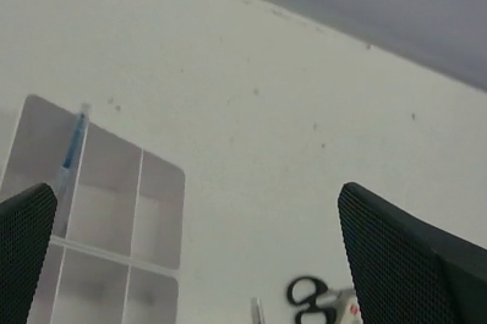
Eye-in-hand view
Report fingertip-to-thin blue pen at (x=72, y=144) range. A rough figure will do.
224 mm
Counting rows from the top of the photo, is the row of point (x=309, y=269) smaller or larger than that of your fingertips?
larger
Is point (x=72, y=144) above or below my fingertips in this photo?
above
